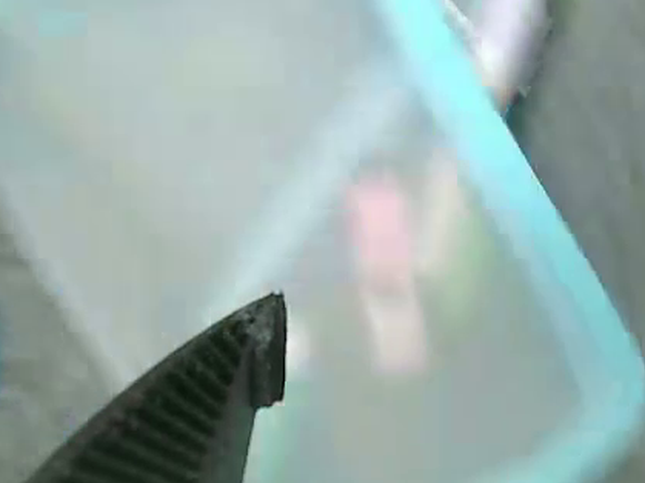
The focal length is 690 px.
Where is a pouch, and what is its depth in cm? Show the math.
Position in the image: (302, 194)
Endpoints: (77, 330), (480, 77)
Size in pixels = √((480 − 77)² + (330 − 77)²) = 476 px
Physical size ≈ 14.7 cm
Depth = focal length × physical size ÷ size in pixels = 690 × 14.7 ÷ 476 = 21.3 cm
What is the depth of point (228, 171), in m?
0.211
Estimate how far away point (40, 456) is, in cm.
20.9
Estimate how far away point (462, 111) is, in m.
0.222
